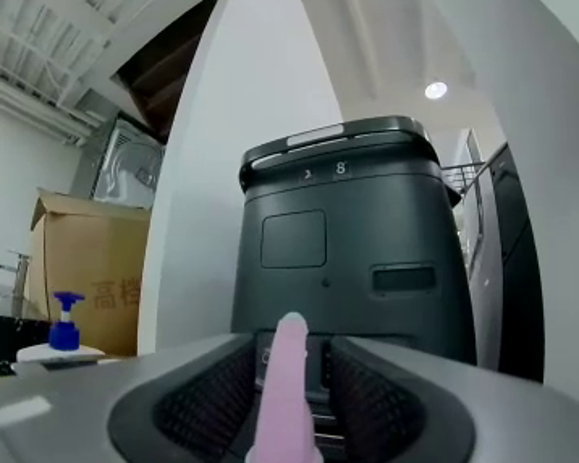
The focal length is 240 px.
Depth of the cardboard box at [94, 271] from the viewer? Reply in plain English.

The camera is 61 cm from the cardboard box at [94, 271].

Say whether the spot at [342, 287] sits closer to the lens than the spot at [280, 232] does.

Yep.

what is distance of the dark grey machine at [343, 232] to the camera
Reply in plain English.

About 49 cm.

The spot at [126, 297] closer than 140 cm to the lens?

Yep.

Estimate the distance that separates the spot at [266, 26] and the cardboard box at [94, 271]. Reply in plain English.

Looks like 159 cm.

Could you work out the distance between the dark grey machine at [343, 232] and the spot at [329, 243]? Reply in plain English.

Around 4 cm.

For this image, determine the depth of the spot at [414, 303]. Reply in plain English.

The depth is 41 cm.

